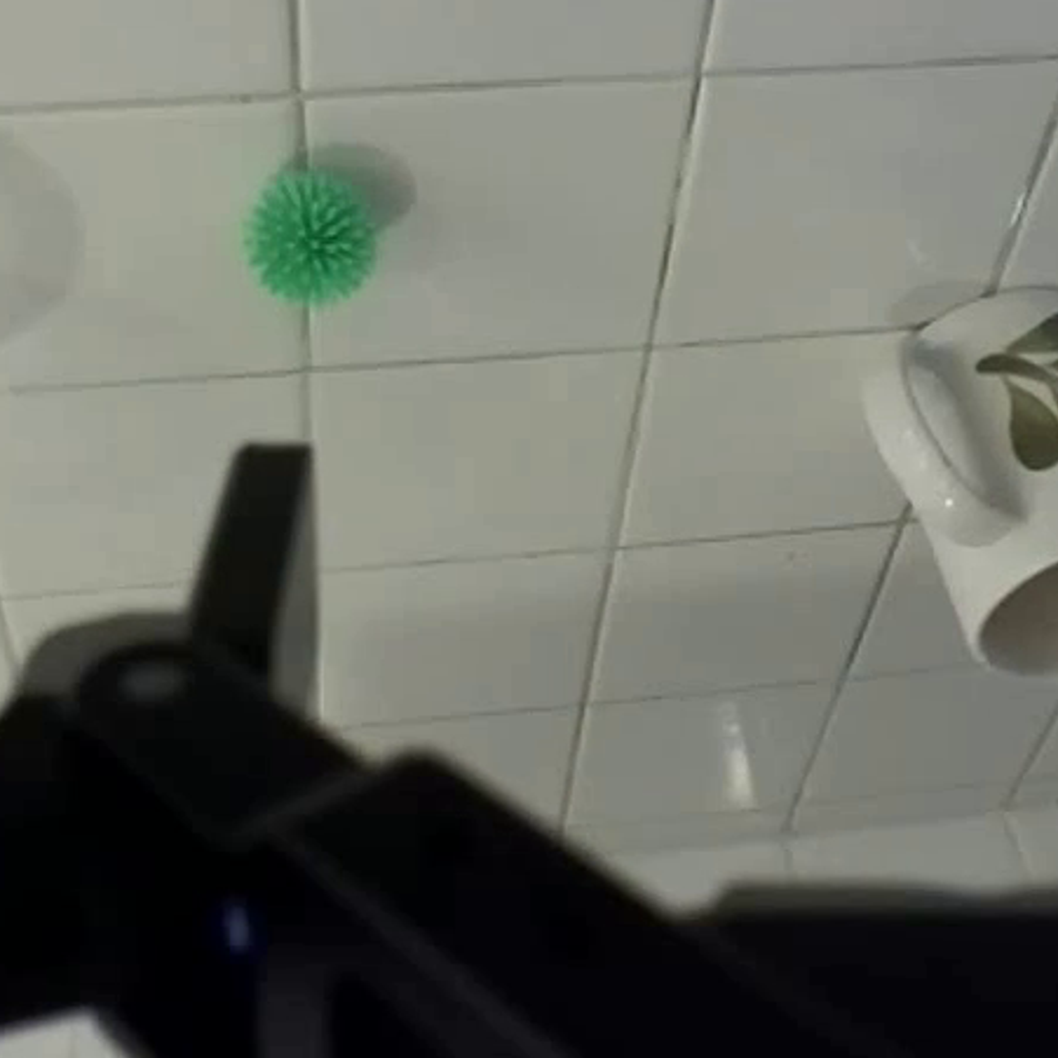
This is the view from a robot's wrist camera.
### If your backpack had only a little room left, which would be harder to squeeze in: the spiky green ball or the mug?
the mug

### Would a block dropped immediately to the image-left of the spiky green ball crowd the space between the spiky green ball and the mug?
no

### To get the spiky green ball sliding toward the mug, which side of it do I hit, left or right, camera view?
left

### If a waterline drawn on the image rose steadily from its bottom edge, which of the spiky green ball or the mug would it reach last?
the spiky green ball

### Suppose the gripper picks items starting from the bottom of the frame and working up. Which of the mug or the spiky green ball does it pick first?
the mug

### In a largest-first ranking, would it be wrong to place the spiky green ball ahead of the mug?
yes

